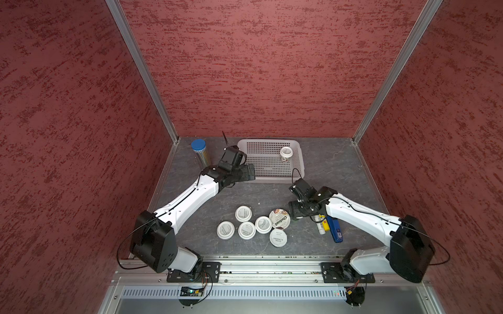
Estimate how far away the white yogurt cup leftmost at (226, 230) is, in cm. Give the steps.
Edges: (217, 226), (234, 234)
Physical size ≈ 8.1 cm
Size in pixels = √((234 - 217)² + (234 - 226)²) = 19 px
Focal length ≈ 190 px
Depth = focal length × physical size / size in pixels = 190 × 8.1 / 19 = 81.0 cm
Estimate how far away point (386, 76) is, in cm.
94.6
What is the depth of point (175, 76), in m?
0.948
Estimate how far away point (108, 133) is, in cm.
71.5
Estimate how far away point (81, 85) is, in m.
0.602
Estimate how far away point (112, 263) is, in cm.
73.8
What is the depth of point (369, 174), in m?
1.128
